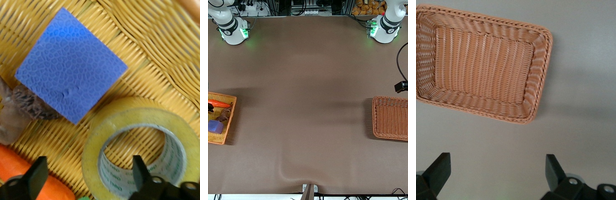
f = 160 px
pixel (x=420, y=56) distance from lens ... 415 mm
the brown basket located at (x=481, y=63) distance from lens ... 451 mm
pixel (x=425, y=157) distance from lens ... 556 mm
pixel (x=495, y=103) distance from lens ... 467 mm
